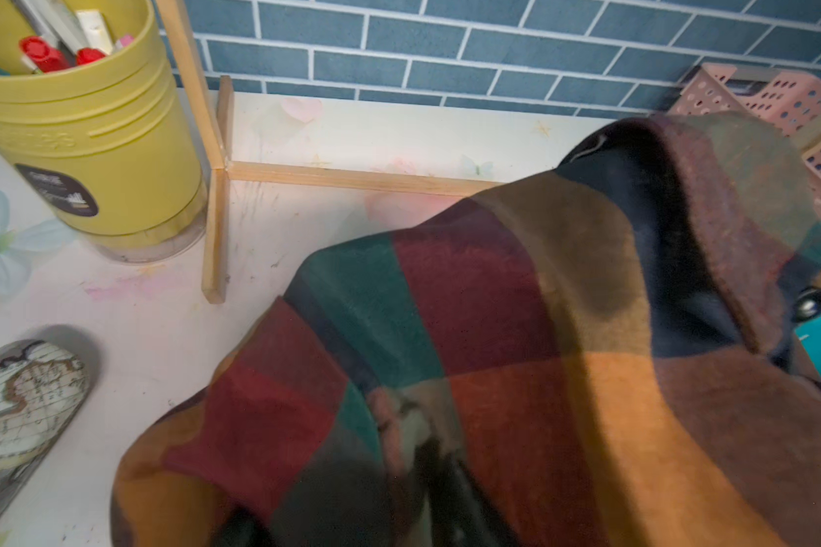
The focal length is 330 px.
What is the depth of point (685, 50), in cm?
44.2
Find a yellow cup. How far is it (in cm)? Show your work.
Position in the image: (88, 127)
Endpoints: (6, 158), (154, 15)
Span in the image = √((154 - 6)² + (158 - 15)²) = 206 px
Physical span ≈ 11.2 cm
Distance = focal length · physical span / span in the image = 330 · 11.2 / 206 = 17.9 cm
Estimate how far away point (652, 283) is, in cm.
8.9
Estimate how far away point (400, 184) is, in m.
0.352
